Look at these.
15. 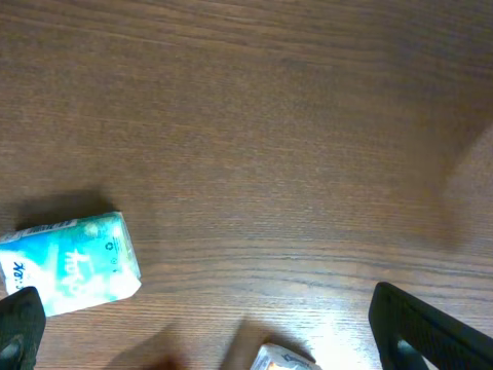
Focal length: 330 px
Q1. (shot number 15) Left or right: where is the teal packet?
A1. left

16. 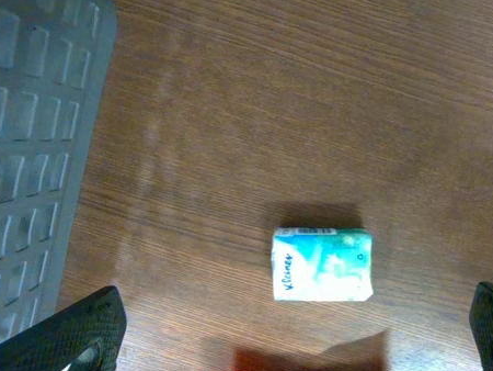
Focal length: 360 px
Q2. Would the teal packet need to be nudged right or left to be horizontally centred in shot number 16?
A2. left

